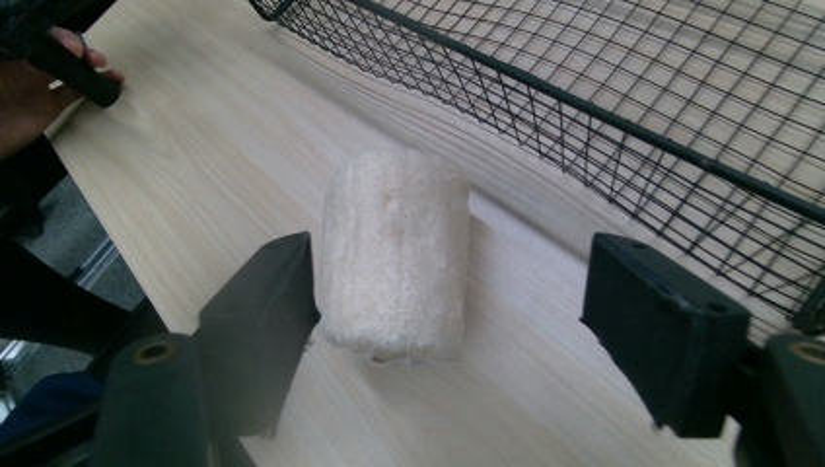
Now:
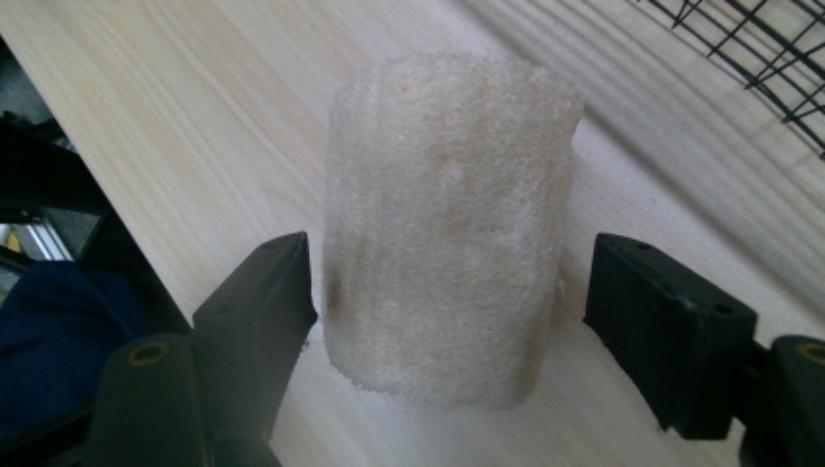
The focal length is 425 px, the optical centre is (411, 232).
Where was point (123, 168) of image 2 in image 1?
[161, 268]
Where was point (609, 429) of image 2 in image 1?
[529, 402]
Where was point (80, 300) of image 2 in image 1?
[86, 404]
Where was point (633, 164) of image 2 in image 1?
[514, 221]
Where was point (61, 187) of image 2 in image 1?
[70, 323]
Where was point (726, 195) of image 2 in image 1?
[570, 232]
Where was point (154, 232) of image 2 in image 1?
[180, 313]
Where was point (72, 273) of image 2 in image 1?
[82, 381]
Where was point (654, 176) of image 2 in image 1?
[528, 226]
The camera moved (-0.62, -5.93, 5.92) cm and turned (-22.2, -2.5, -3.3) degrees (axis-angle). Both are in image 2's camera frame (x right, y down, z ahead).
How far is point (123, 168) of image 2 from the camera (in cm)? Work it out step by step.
Match in image 1: (161, 268)
Lens distortion: small
With the camera's turn undone = (161, 268) rotated by (22.2, 2.5, 3.3) degrees = (177, 86)
Shift in y = 86 − 168 = -82 px
Pixels from centre = 86 − 232 = -146 px
Depth = (focal length × move down − pixels from centre × move ahead) / shift = (425 × (-5.93) − (-146) × 5.92) / (-82) = (-2520.25 − (-864.32)) / (-82) = -1655.93 / (-82) = 20.2 cm
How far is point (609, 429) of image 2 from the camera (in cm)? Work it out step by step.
Match in image 1: (529, 402)
Lens distortion: small
With the camera's turn undone = (529, 402) rotated by (22.2, 2.5, 3.3) degrees = (535, 237)
Shift in y = 237 − 429 = -192 px
Pixels from centre = 237 − 232 = 5 px
Depth = (focal length × move down − pixels from centre × move ahead) / shift = (425 × (-5.93) − 5 × 5.92) / (-192) = (-2520.25 − 29.6) / (-192) = -2549.85 / (-192) = 13.3 cm
